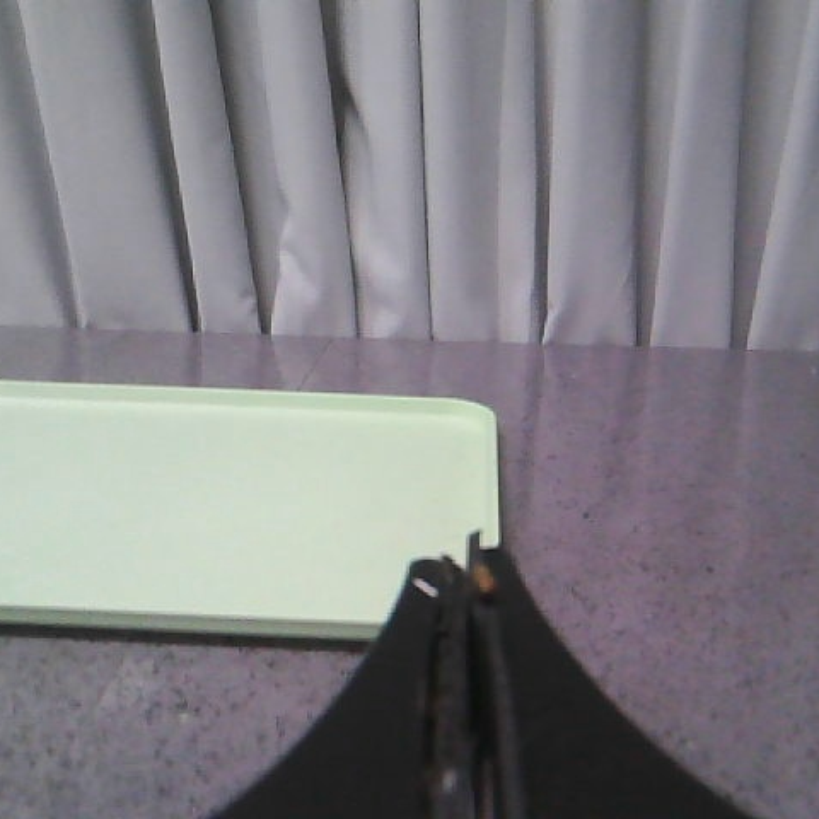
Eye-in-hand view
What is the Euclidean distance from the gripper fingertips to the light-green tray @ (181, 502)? 33.1 centimeters
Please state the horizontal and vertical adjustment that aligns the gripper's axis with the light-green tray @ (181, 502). left 13.7 centimeters, then down 12.8 centimeters
